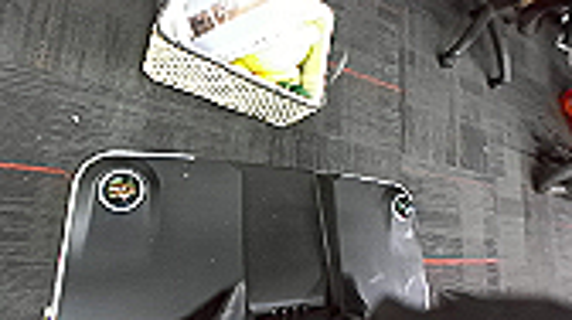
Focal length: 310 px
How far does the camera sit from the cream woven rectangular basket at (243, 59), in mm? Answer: 695 mm
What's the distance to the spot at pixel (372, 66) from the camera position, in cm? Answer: 109.2 cm
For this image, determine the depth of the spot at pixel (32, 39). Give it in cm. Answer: 59.5 cm
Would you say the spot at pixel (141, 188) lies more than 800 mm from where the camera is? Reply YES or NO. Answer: NO
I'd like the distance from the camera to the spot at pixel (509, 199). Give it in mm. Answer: 1469 mm
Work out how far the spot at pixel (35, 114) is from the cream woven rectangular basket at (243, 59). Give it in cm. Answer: 42.7 cm
